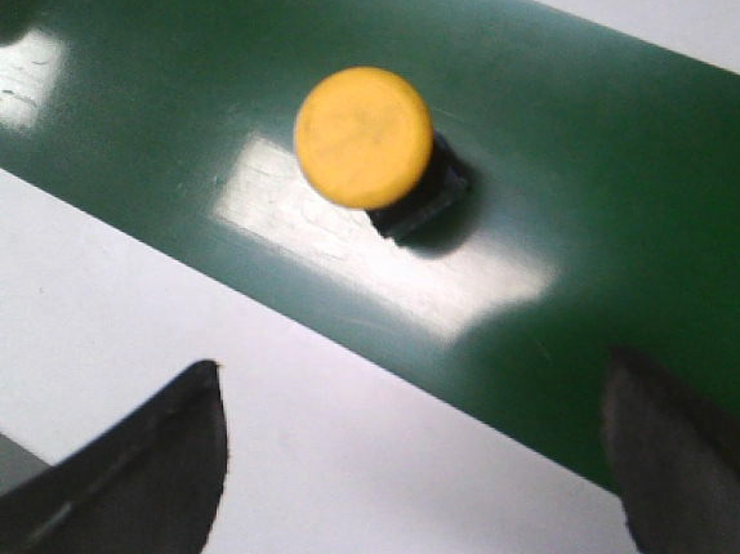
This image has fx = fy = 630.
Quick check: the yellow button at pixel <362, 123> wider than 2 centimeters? yes
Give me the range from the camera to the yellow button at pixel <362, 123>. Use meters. 0.154 meters from the camera.
